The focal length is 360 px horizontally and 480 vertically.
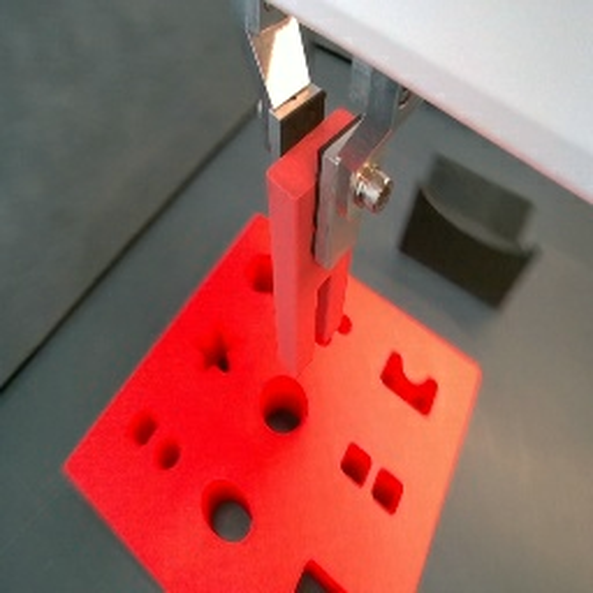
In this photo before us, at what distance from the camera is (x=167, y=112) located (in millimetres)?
425

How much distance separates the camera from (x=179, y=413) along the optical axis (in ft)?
0.885

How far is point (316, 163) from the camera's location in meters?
0.124

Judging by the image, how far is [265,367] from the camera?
0.289 m

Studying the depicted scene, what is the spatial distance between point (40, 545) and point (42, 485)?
0.035 m

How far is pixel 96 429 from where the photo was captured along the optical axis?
262mm

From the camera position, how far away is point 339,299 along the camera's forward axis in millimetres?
188

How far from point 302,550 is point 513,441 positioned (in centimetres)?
21.3

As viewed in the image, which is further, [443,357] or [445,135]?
[445,135]

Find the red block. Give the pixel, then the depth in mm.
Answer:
[221, 418], 270 mm

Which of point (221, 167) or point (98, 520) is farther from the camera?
point (221, 167)

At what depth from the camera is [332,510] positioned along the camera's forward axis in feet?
0.803

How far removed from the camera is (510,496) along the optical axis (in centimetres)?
30.1

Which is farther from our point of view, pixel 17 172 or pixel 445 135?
pixel 445 135

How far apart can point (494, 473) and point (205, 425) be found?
24.5 centimetres

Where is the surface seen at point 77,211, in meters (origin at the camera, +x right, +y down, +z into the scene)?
(-0.211, -0.065, 0.358)

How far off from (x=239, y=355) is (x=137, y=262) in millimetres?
171

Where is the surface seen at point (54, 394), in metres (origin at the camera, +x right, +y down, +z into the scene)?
(-0.212, 0.065, 0.324)
